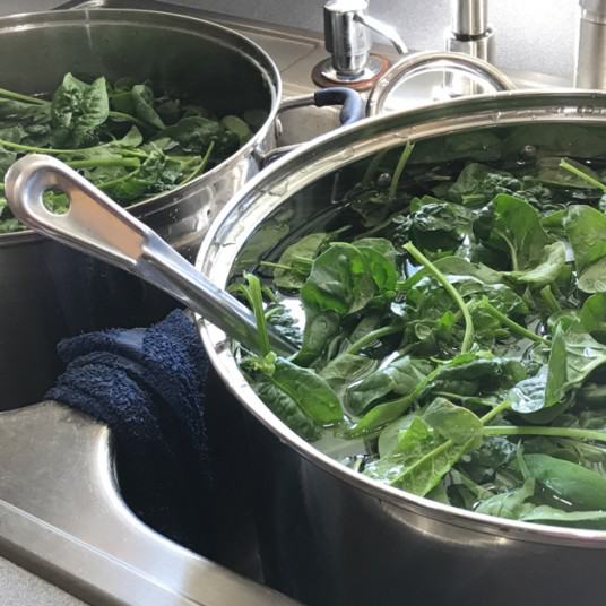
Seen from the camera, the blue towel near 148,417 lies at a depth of 0.79 meters.
